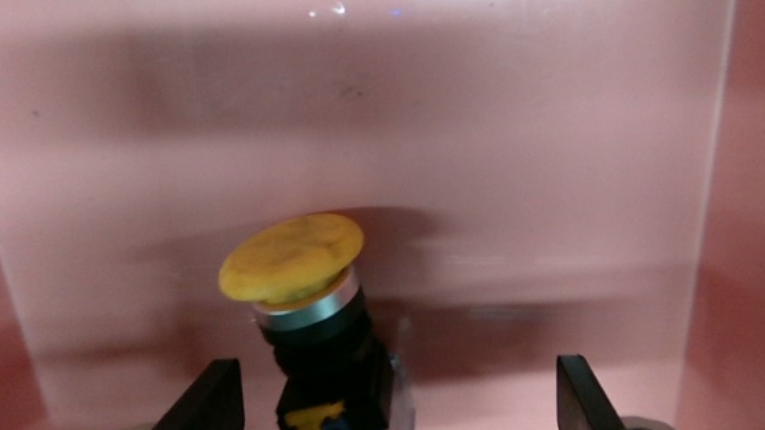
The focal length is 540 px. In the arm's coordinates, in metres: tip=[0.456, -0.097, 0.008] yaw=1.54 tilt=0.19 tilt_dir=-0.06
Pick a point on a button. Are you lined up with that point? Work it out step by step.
Button: at (323, 351)
Where the gripper would land: (401, 368)
Error right in the picture ≈ -0.020 m
Error up in the picture ≈ 0.018 m
Picture right, in the arm's axes = (cos(yaw), sin(yaw)) = (cos(1.54), sin(1.54)) = (0.031, 1.000)
Picture up, in the arm's axes = (-sin(yaw), cos(yaw)) = (-1.000, 0.031)
Move = error right × picture right + error up × picture up = -0.020 × (0.031, 1.000) + 0.018 × (-1.000, 0.031) = (-0.019, -0.019) m
New position = tip + move = (0.456, -0.097) + (-0.019, -0.019) = (0.437, -0.116) m
Distance to move = √((-0.019)² + (-0.019)²) = 0.027 m
Lined up (within 0.02 m)? 0.027 ≥ 0.02, so no
